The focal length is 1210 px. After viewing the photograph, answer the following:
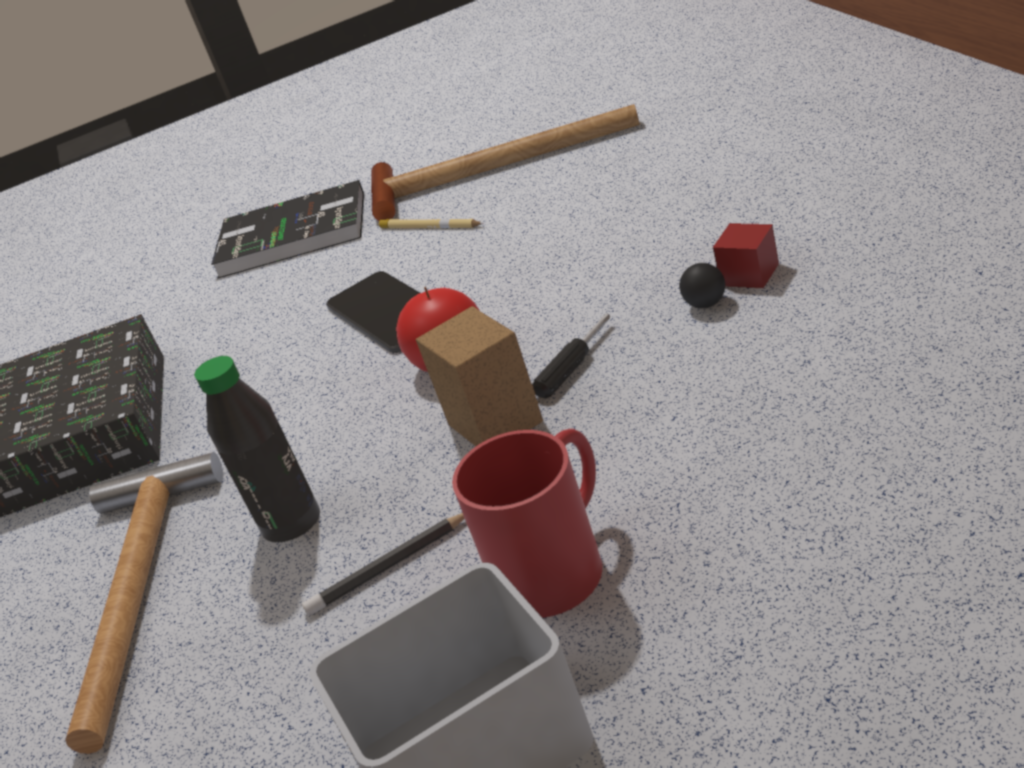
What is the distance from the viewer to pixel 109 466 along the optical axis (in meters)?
1.08

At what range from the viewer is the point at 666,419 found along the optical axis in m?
0.94

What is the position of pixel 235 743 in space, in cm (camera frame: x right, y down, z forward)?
(-18.1, 23.5, 78.8)

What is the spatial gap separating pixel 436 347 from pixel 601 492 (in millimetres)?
174

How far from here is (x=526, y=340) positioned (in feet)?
3.56

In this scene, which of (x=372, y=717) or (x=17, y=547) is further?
(x=17, y=547)

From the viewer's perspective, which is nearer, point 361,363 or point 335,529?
point 335,529

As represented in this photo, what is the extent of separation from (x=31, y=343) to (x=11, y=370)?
0.18m

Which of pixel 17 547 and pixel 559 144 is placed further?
pixel 559 144

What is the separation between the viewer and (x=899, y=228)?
3.506ft

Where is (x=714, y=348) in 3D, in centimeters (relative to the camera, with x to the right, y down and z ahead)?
(16.7, -2.9, 99.8)

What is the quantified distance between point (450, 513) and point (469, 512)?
0.15 metres

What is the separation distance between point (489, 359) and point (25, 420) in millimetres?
463

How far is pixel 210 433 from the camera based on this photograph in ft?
2.94

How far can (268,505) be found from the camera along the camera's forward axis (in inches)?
36.34

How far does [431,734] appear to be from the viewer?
25.23 inches

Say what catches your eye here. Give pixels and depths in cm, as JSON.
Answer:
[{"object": "hammer", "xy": [491, 158], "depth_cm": 138.3}]

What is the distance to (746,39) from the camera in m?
1.51
